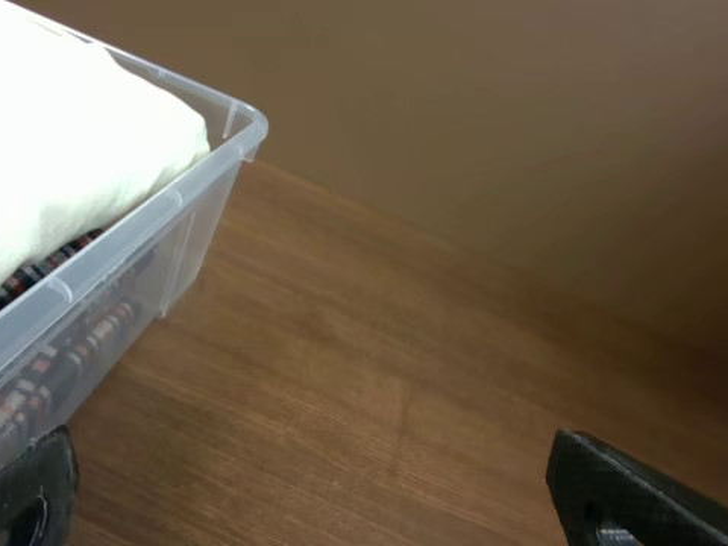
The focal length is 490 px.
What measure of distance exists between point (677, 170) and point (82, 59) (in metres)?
0.572

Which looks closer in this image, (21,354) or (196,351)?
(21,354)

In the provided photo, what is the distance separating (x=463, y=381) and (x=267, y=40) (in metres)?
0.409

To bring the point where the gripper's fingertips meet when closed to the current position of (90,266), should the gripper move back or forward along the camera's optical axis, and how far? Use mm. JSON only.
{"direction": "forward", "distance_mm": 63}

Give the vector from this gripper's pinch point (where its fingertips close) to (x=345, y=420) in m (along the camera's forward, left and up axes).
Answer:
(0.234, 0.005, -0.064)

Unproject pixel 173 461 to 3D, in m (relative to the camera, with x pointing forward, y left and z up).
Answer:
(0.256, 0.102, -0.101)

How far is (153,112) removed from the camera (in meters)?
0.261

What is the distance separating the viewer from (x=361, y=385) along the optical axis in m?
0.363

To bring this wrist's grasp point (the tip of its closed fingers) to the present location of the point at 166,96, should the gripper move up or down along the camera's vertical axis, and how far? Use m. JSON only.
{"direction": "up", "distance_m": 0.138}

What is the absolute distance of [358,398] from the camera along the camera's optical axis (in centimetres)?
35.1

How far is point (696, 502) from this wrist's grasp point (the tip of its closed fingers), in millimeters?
58

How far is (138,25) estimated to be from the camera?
1.758ft

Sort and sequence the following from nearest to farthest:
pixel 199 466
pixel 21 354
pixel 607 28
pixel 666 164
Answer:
pixel 21 354 → pixel 199 466 → pixel 607 28 → pixel 666 164

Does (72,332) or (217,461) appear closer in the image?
(72,332)

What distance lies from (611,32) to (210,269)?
44.1 cm

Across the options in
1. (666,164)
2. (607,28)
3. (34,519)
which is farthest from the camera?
(666,164)

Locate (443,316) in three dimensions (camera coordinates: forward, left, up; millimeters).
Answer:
(488, -76, -42)

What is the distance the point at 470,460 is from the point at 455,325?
0.157 meters

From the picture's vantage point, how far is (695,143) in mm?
535

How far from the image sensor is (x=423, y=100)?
21.48 inches

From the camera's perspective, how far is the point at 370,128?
568mm

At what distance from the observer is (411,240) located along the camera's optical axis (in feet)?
1.957

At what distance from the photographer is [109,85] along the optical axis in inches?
9.74

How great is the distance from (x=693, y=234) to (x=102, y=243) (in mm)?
628

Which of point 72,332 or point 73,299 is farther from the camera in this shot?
point 72,332

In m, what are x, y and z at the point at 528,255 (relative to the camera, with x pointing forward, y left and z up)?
(0.628, -0.202, 0.022)

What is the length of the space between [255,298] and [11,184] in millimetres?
237
